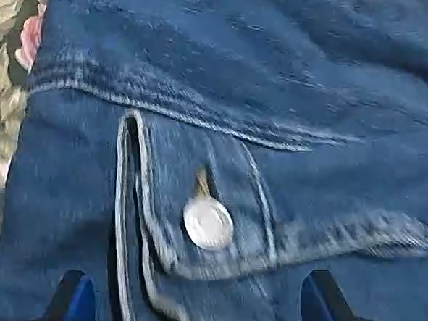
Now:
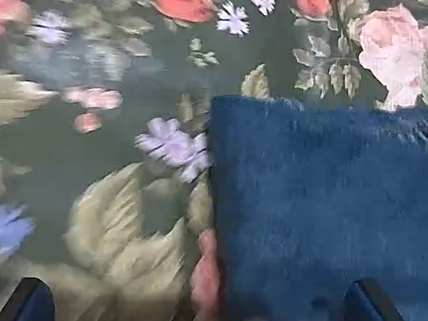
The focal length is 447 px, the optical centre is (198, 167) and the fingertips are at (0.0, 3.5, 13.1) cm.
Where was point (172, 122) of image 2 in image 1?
out of view
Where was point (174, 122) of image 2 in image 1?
out of view
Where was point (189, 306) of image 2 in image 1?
[15, 40]
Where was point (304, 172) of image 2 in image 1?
out of view
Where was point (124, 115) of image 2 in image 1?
out of view
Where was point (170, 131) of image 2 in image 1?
out of view
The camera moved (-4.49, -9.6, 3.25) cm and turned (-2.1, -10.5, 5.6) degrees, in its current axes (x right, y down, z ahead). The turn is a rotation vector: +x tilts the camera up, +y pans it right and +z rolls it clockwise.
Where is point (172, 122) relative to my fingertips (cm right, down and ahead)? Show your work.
In image 1: out of view, so can't triangulate
Depth ≈ 16.5 cm
Right of the camera = (x − centre x) × depth / focal length = (172 − 198) × 16.5 / 447 = -1.0 cm
Down from the camera = (y − centre y) × depth / focal length = (122 − 167) × 16.5 / 447 = -1.7 cm
Offset = (right, down, depth) − fingertips = (-1.0, -1.7, 16.5) − (0.0, 3.5, 13.1) = (-1.0, -5.2, 3.4) cm
Between the fingers? no
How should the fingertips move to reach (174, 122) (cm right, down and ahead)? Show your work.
In image 1: out of view, so can't triangulate
Depth ≈ 16.6 cm
Right of the camera = (x − centre x) × depth / focal length = (174 − 198) × 16.6 / 447 = -0.9 cm
Down from the camera = (y − centre y) × depth / focal length = (122 − 167) × 16.6 / 447 = -1.7 cm
Offset = (right, down, depth) − fingertips = (-0.9, -1.7, 16.6) − (0.0, 3.5, 13.1) = (-0.9, -5.2, 3.5) cm
Between the fingers? no
